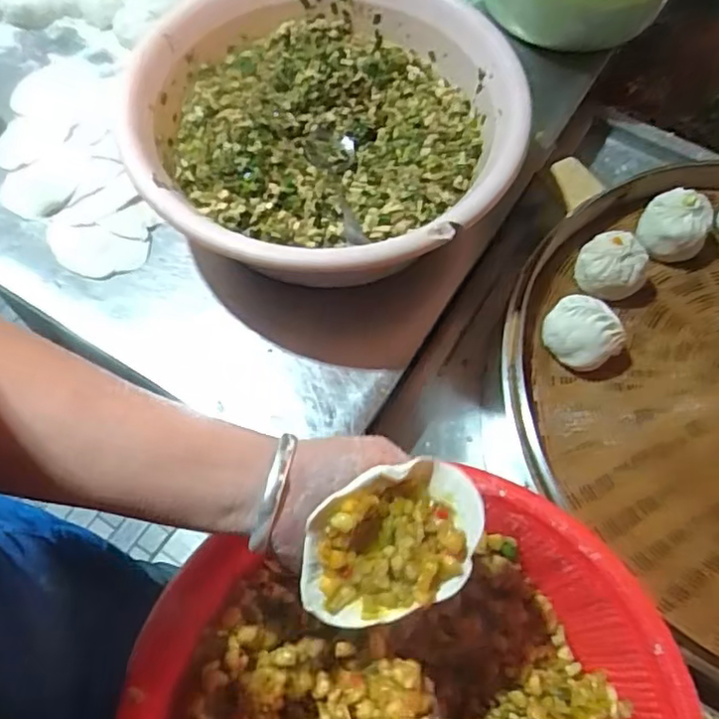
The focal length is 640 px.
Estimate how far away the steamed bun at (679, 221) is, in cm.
62.0
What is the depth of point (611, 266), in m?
0.576
